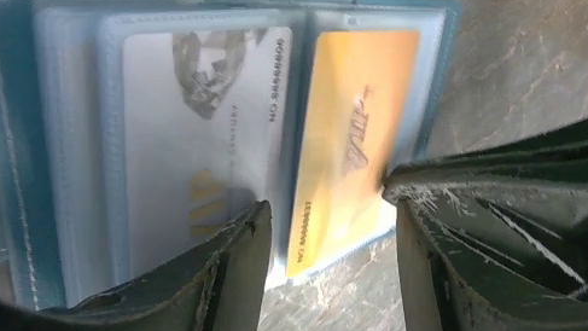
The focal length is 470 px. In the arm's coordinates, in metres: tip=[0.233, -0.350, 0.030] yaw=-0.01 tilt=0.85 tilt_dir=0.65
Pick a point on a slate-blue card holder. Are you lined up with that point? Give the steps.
Slate-blue card holder: pixel (0, 115)
Going straight down, the gripper lands at: (303, 201)
Gap right in the image ≈ -0.074 m
Gap up in the image ≈ 0.044 m
Image right, in the arm's axes = (cos(yaw), sin(yaw)) = (cos(-0.01), sin(-0.01)) = (1.000, -0.010)
Image up, in the arm's axes = (-sin(yaw), cos(yaw)) = (0.010, 1.000)
Move = gap right × image right + gap up × image up = -0.074 × (1.000, -0.010) + 0.044 × (0.010, 1.000) = (-0.074, 0.045) m
Goal = tip + move = (0.233, -0.350) + (-0.074, 0.045) = (0.159, -0.305) m
Distance to move = √((-0.074)² + 0.045²) = 0.087 m
Lined up (within 0.02 m)? 0.087 ≥ 0.02, so no
